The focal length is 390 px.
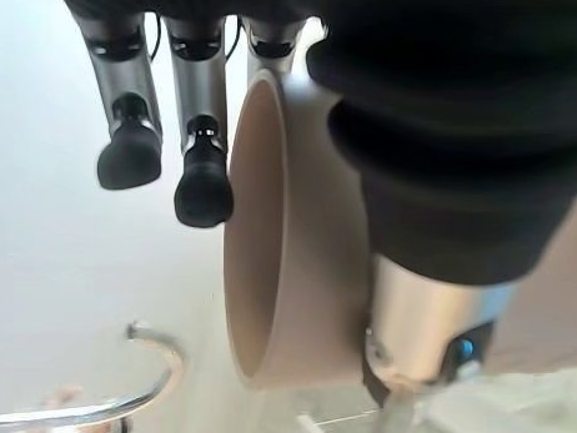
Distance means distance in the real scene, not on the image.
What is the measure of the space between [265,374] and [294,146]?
67mm

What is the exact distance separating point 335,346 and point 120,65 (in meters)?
0.104

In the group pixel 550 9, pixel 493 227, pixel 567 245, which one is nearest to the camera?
pixel 550 9

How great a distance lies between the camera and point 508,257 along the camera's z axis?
72 millimetres

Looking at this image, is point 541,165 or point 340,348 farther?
point 340,348

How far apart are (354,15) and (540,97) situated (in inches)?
1.01

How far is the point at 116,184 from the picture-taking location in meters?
0.124

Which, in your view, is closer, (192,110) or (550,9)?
(550,9)

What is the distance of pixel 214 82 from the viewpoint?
12.7 cm

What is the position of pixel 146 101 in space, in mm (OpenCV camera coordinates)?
(-48, -39, 127)

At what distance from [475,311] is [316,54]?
62mm

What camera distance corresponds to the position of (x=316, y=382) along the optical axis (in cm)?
12.1

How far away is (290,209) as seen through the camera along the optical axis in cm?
9.8

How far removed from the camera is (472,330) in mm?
91

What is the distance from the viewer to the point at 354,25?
2.18 inches

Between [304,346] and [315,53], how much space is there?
0.075 metres

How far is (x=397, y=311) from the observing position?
0.090 m

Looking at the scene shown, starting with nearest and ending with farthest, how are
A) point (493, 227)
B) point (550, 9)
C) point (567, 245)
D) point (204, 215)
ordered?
point (550, 9), point (493, 227), point (567, 245), point (204, 215)

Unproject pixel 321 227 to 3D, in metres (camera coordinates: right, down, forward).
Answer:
(0.008, 0.003, 0.098)

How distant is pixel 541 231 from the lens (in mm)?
68

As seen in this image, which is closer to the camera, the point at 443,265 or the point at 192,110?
the point at 443,265

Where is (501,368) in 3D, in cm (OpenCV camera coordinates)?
(6.4, 4.6, 12.2)

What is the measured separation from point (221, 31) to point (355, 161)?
2.97 inches
